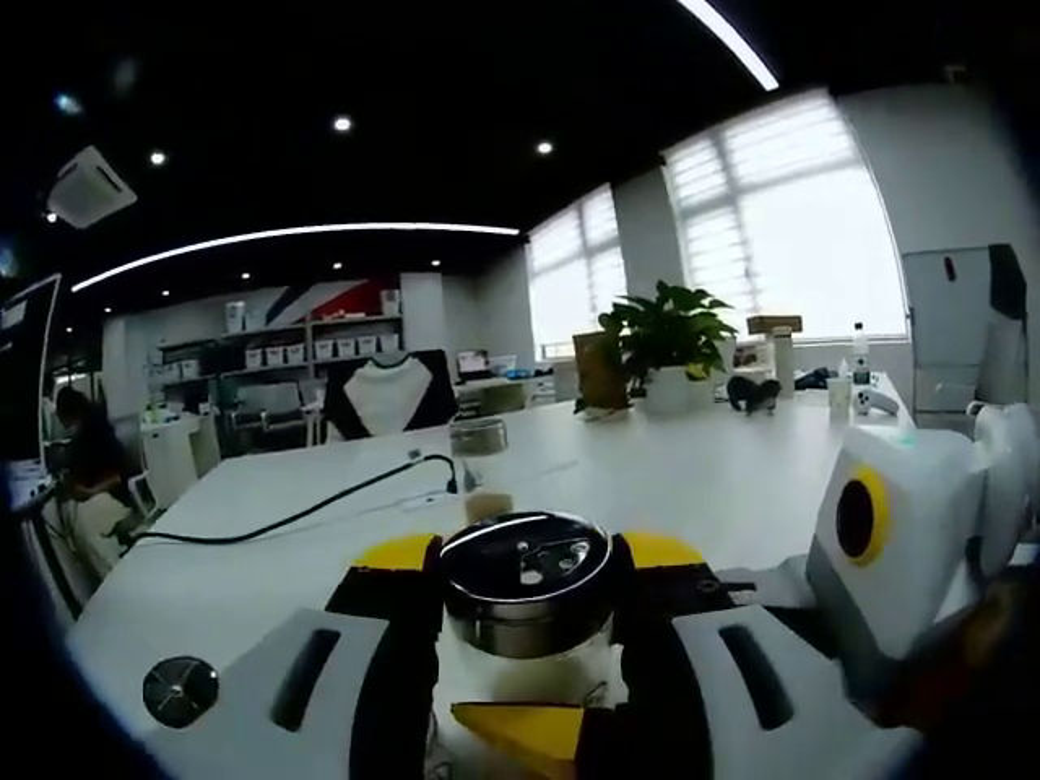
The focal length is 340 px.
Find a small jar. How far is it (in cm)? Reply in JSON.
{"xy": [478, 439], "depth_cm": 29.9}
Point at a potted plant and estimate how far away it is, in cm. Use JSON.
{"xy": [662, 340], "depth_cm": 85.9}
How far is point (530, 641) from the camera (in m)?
0.074
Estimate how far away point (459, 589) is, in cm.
8.2
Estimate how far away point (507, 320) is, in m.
5.071
